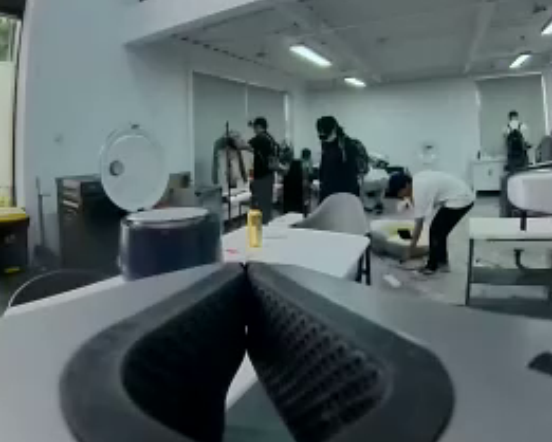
If you stretched a string from the point at (320, 254) straight to the point at (328, 240), how long would it be?
1. 0.30 m 2. 0.13 m 3. 0.20 m 4. 0.09 m
1

Which lies at the greater depth: the point at (328, 240) or the point at (56, 45)?
1. the point at (328, 240) 2. the point at (56, 45)
2

closest to cam between the point at (320, 254) and the point at (457, 284)?
1. the point at (457, 284) 2. the point at (320, 254)
2

Roughly how far is the point at (43, 244) from the point at (45, 172) in the actual scene?
1. 1.09 m 2. 0.51 m 3. 0.24 m 4. 2.34 m
1

Could you check if the point at (43, 244) is closer to the camera than 8 m?
1. No 2. Yes
2

The point at (39, 240) — depth?
1. 8.54 m 2. 4.15 m
2

If I'm looking through this camera, how far away is the point at (45, 172)?
1. 8.36 m 2. 4.20 m
2

How long would a straight line from the point at (457, 284) to the point at (39, 240) be?
1. 1.35 m 2. 2.87 m 3. 6.08 m
3

